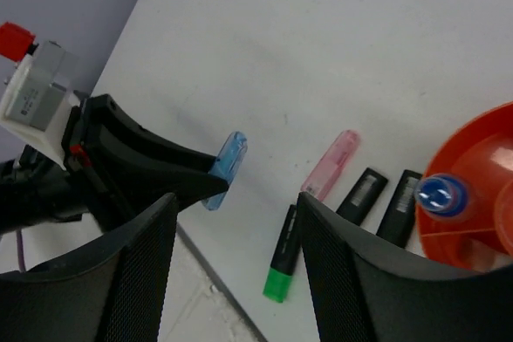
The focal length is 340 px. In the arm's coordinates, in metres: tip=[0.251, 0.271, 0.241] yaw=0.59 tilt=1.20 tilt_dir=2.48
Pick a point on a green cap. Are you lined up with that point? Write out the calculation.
Green cap: pixel (277, 285)
Spot straight below the gripper: (386, 206)
Error right in the picture ≈ -0.118 m
Error up in the picture ≈ -0.081 m
Picture right, in the arm's axes = (cos(yaw), sin(yaw)) = (cos(0.59), sin(0.59)) = (0.831, 0.556)
Picture up, in the arm's axes = (-sin(yaw), cos(yaw)) = (-0.556, 0.831)
Move = error right × picture right + error up × picture up = -0.118 × (0.831, 0.556) + (-0.081) × (-0.556, 0.831) = (-0.053, -0.133) m
Goal = tip + move = (0.251, 0.271) + (-0.053, -0.133) = (0.198, 0.138) m
Length of the move = √((-0.053)² + (-0.133)²) = 0.143 m
Lined up (within 0.02 m)? 0.143 ≥ 0.02, so no
